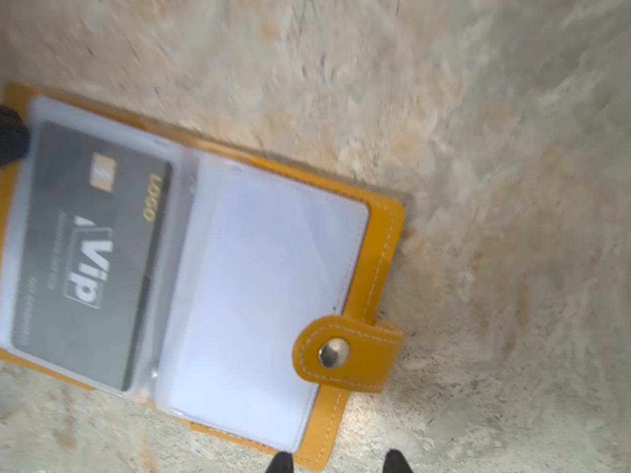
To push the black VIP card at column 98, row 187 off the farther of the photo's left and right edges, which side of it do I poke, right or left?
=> Left
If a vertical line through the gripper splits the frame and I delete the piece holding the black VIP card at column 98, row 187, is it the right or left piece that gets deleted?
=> Left
